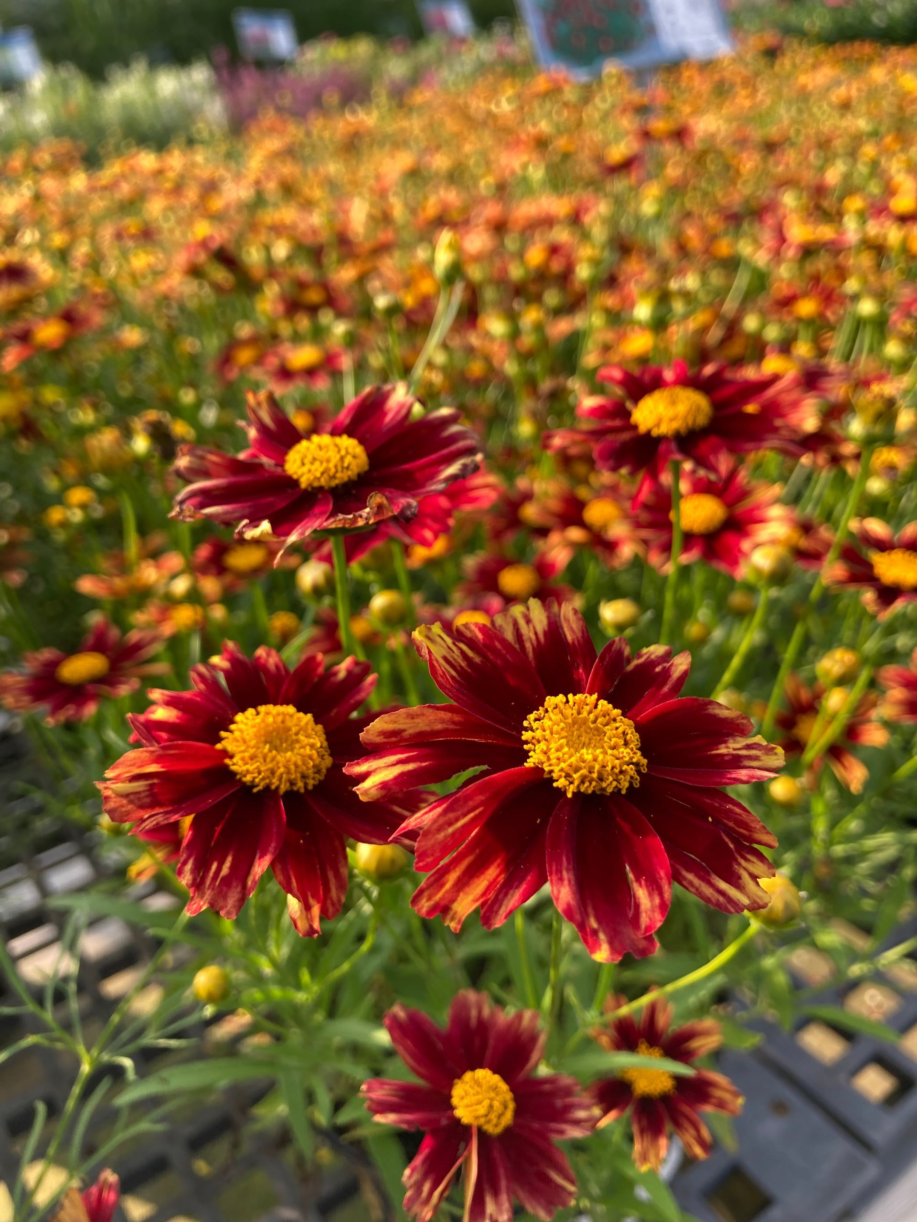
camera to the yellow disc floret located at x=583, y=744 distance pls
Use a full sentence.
The yellow disc floret located at x=583, y=744 is at a depth of 11.3 centimeters.
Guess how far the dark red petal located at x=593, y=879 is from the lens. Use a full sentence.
Looking through the camera, the dark red petal located at x=593, y=879 is about 10.8 centimeters away.
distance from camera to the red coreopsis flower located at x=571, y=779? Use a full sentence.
From where the picture was taken, the red coreopsis flower located at x=571, y=779 is about 11.1 centimeters away.
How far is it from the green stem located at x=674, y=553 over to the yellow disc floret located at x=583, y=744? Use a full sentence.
Between the green stem located at x=674, y=553 and the yellow disc floret located at x=583, y=744, the distance is 6.1 centimeters.
